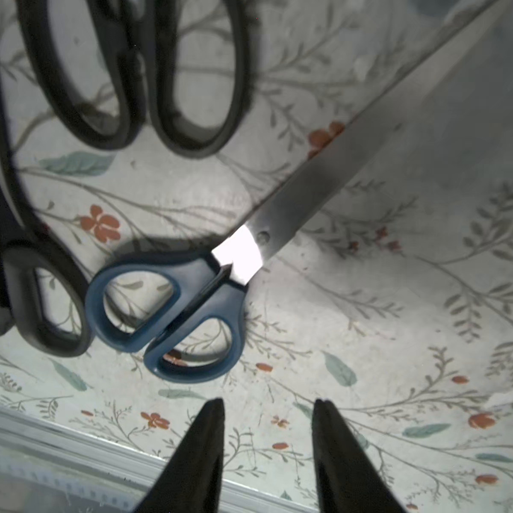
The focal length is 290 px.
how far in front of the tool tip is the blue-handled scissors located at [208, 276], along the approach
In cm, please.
3.2cm
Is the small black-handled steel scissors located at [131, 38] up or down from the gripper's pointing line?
up
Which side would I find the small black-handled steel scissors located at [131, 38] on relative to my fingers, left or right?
left
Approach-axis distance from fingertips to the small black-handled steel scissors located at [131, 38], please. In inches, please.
1.2in
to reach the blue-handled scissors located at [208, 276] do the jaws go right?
no
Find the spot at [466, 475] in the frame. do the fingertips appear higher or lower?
higher
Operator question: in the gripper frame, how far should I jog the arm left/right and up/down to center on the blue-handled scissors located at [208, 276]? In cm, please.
2.5cm left and 3.0cm up
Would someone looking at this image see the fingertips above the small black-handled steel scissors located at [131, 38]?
no
